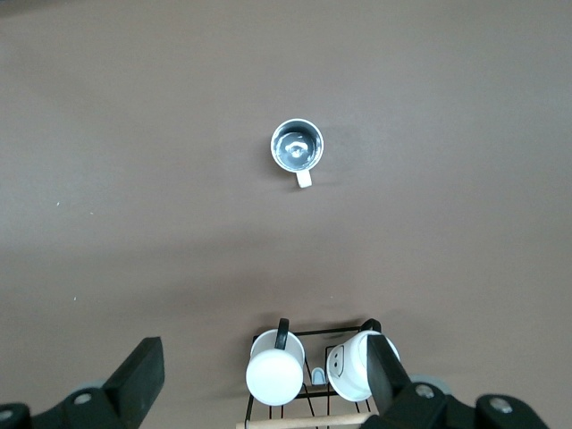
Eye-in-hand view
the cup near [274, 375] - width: 82 mm
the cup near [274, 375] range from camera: 516 mm
